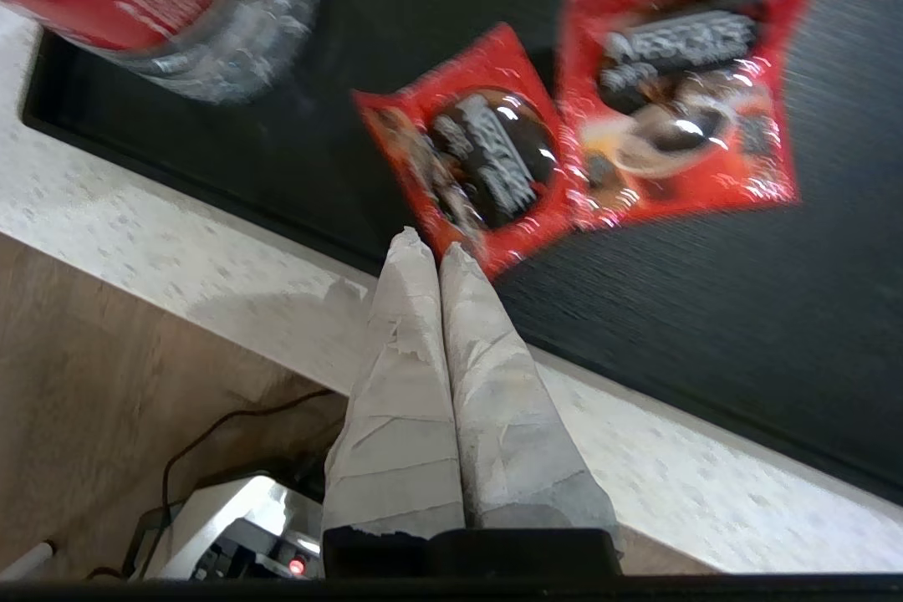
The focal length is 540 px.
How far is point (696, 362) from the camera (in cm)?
16.0
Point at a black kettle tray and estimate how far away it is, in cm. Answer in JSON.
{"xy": [742, 312], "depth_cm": 15.5}
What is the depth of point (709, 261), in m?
0.15
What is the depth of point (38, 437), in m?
1.15
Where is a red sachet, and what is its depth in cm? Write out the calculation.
Position in the image: (675, 140)
Edge pixels: (563, 114), (784, 114)
Size in the image = 784 - 563 = 221 px
True size: about 5.8 cm
Depth = focal length * true size / size in the image = 540 * 5.8 / 221 = 14.2 cm
